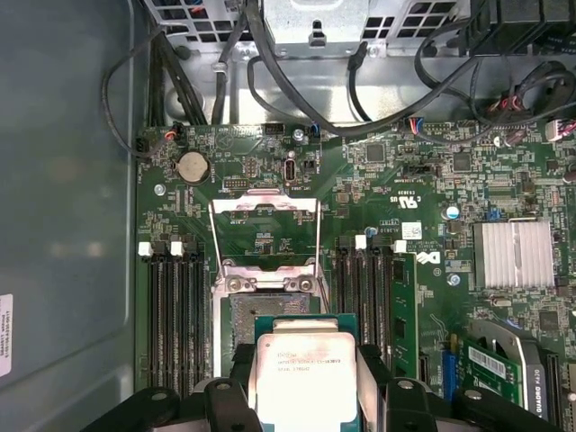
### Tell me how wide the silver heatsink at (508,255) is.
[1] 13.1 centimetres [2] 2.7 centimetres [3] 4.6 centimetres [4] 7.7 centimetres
3

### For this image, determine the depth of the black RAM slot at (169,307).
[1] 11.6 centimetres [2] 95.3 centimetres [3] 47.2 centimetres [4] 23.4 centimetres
4

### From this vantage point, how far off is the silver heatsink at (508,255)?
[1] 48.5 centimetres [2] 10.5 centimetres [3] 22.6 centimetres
3

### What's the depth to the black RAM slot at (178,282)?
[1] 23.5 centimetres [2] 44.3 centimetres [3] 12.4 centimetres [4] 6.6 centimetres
1

